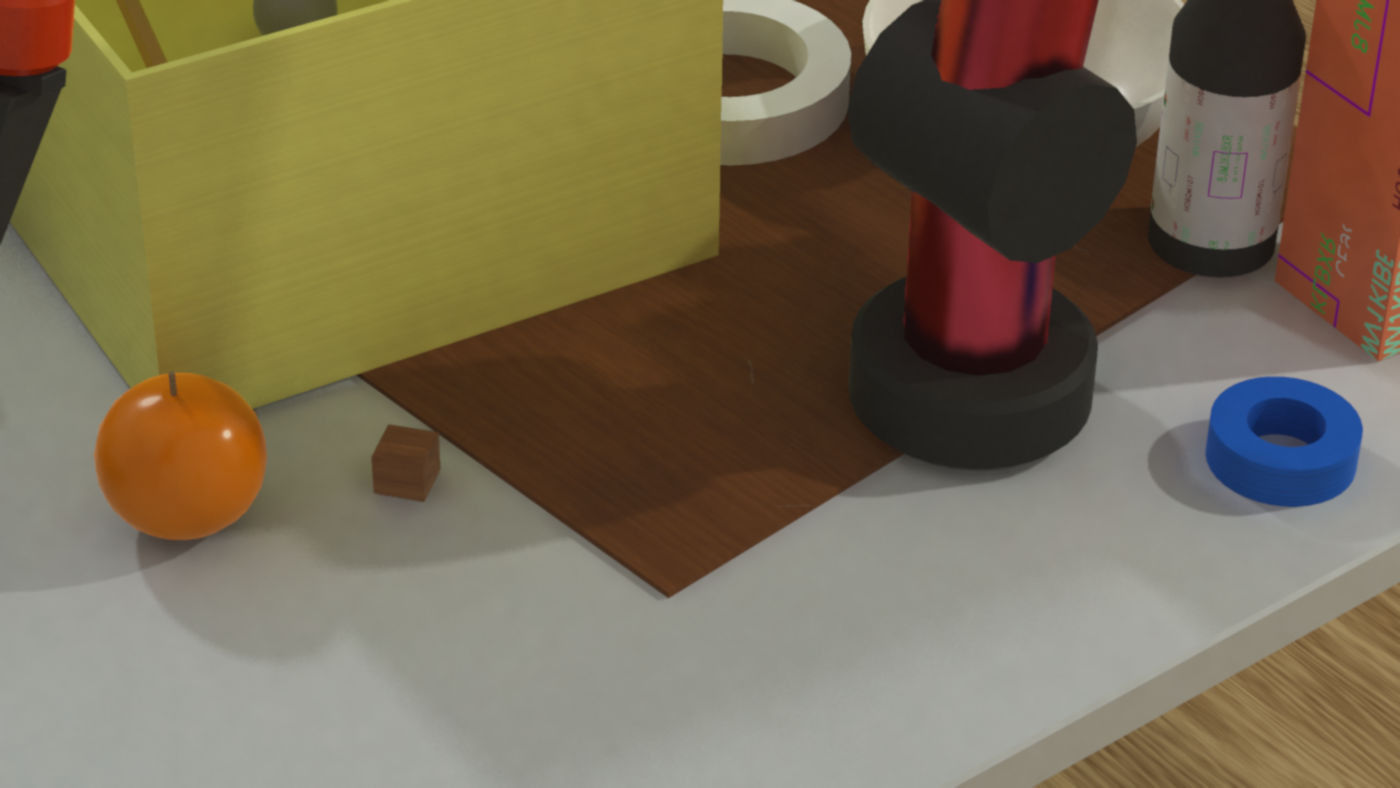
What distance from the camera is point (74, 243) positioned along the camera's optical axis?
4.413 ft

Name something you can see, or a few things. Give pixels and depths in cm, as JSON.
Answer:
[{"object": "block", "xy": [406, 463], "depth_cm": 127.4}]

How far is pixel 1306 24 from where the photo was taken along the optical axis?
276.4 centimetres

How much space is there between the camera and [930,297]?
4.202 feet

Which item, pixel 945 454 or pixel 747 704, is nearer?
pixel 747 704

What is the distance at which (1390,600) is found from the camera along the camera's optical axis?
2176 mm

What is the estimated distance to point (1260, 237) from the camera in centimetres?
140.2

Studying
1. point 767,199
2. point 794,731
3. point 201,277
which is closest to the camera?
point 794,731

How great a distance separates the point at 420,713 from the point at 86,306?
0.28 metres

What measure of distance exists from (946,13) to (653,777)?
307 millimetres

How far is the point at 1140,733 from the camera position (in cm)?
207.1

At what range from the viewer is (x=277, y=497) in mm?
1287

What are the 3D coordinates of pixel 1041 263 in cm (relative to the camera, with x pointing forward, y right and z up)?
(127.1, 13.4, 5.1)

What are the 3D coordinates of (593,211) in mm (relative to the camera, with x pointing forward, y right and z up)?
(1365, -45, 77)

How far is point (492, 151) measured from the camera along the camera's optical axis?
4.325ft

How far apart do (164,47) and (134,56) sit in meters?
0.02

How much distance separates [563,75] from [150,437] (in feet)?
0.75

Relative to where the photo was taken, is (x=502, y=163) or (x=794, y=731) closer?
(x=794, y=731)
